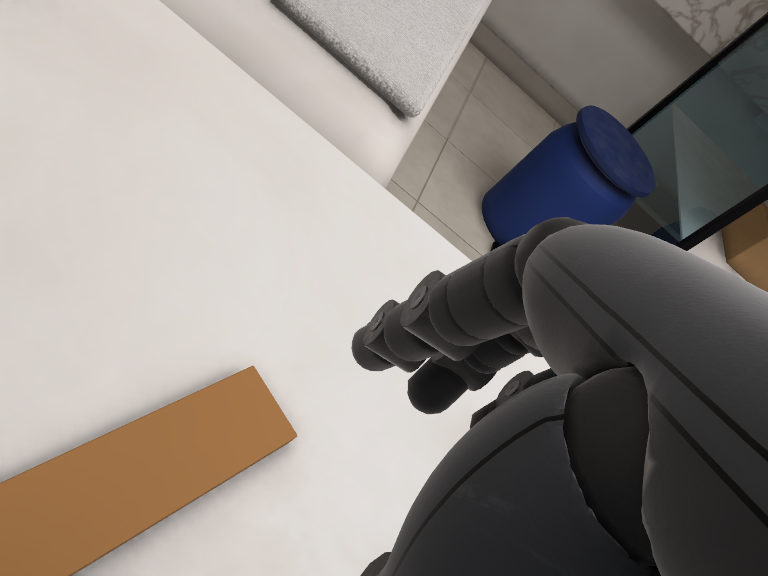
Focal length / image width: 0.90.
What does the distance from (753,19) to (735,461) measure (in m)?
2.821

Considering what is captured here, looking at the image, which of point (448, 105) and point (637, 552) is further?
point (448, 105)

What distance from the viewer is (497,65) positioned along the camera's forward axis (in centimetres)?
287.7

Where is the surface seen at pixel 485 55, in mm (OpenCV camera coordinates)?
(421, -963, 2866)

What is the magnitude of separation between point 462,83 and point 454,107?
0.198 metres

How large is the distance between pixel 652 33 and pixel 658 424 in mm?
2946

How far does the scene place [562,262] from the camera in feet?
0.377

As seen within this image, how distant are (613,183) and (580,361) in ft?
6.377

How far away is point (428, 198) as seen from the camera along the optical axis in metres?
2.040

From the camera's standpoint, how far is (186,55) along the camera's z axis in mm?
548

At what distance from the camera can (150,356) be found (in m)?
0.390

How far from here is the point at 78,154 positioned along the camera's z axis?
43.4 centimetres

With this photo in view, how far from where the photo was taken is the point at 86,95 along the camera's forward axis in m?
0.464

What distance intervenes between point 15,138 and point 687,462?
438 mm

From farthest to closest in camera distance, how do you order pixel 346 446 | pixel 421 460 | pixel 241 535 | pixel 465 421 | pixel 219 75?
pixel 219 75, pixel 465 421, pixel 421 460, pixel 346 446, pixel 241 535

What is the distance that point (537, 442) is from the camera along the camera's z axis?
0.279 feet

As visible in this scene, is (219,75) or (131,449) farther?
(219,75)

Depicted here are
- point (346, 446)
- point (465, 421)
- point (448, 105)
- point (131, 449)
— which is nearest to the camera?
point (131, 449)

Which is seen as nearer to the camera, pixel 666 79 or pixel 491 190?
pixel 491 190

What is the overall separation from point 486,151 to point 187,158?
80.00 inches

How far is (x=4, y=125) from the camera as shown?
0.413 m

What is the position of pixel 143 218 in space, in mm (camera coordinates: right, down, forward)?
(-152, -44, 438)

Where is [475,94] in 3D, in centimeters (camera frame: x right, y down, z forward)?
(34.6, -73.2, 261.4)
